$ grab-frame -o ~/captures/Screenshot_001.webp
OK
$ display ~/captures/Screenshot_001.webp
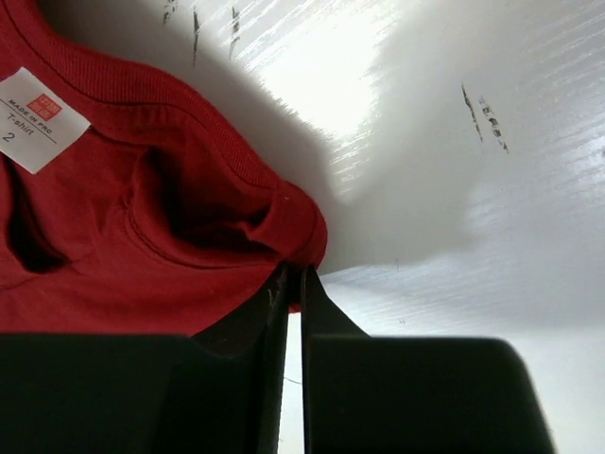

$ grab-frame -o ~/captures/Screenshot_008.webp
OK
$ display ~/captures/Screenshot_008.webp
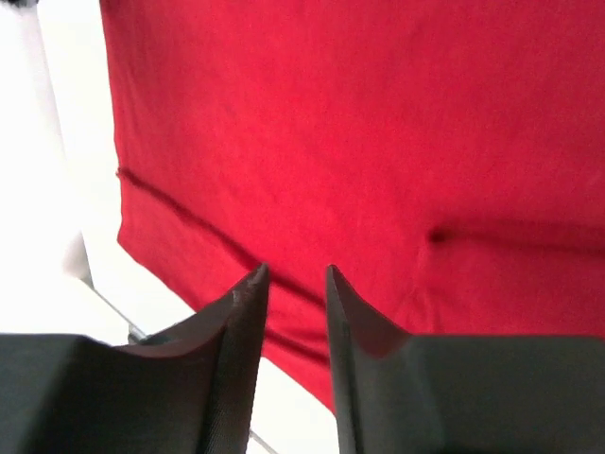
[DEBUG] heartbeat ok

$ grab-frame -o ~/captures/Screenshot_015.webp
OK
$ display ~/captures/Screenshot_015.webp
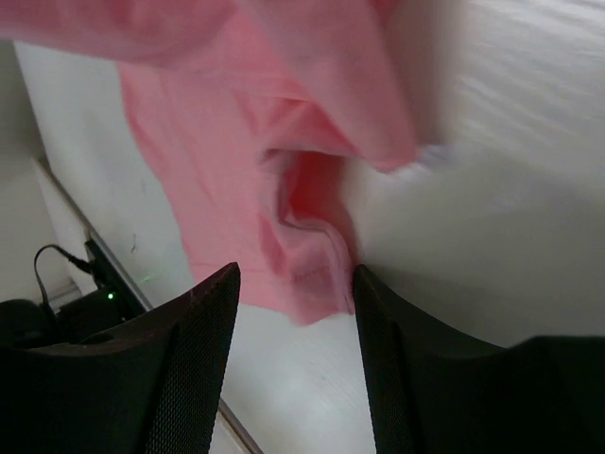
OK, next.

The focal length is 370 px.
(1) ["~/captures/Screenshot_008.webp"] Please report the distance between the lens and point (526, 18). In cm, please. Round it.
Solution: 17 centimeters
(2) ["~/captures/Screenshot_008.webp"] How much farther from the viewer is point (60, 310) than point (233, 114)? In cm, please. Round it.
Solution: 40 centimeters
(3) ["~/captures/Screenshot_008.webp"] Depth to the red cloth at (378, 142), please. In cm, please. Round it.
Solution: 23 centimeters
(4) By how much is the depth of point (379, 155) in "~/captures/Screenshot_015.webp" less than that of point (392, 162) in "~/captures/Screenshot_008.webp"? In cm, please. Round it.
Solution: 12 centimeters
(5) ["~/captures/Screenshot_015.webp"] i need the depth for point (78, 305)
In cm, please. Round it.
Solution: 42 centimeters
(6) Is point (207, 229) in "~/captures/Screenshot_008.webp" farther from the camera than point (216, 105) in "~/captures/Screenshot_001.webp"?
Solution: yep
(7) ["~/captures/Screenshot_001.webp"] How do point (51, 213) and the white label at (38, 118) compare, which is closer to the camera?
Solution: the white label at (38, 118)
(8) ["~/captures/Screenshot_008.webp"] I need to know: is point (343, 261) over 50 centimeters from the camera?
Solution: nope
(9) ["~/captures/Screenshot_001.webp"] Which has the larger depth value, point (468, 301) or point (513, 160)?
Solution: point (468, 301)
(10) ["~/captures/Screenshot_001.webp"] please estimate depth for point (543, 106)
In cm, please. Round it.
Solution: 9 centimeters
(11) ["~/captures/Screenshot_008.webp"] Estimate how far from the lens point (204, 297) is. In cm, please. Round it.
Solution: 42 centimeters
